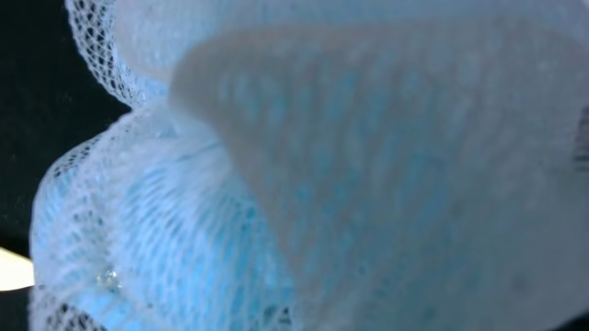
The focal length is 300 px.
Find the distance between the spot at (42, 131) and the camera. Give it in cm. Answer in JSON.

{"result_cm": 12.4}

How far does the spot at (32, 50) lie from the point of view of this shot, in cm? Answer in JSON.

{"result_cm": 10.8}

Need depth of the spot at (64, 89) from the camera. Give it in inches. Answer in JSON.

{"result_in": 4.6}

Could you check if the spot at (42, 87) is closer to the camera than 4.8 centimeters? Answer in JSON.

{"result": false}

